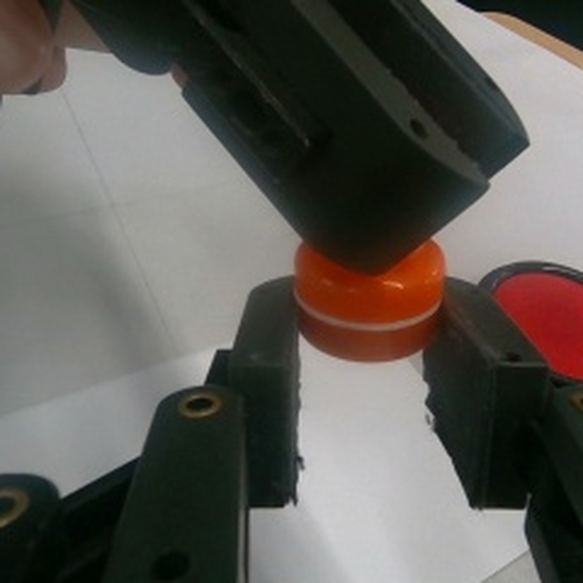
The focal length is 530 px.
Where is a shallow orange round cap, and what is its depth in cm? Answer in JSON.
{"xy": [365, 312], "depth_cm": 8.5}
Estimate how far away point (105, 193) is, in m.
0.242
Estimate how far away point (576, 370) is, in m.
0.183
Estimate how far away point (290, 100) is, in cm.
6.6
